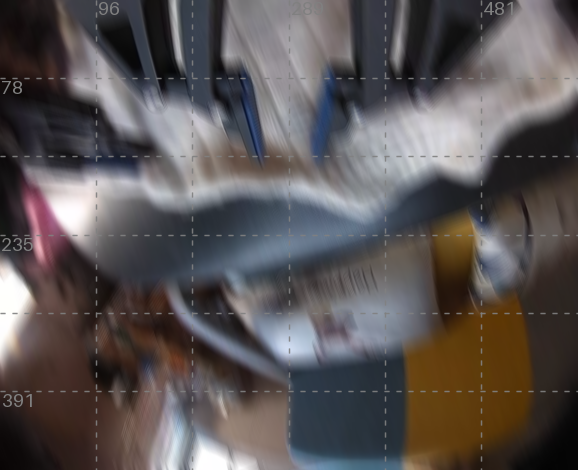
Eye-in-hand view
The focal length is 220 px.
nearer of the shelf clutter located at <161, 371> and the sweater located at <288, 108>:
The sweater
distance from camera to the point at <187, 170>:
14.4 cm
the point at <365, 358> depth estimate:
47.9 cm
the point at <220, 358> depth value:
92.7 cm
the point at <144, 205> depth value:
20.0 cm
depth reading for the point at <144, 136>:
13.4 cm
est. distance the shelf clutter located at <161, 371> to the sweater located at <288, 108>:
123.1 cm
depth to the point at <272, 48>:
9.3 cm
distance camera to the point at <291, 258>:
21.2 cm
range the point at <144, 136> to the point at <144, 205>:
9.3 cm
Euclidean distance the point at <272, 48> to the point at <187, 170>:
9.8 cm
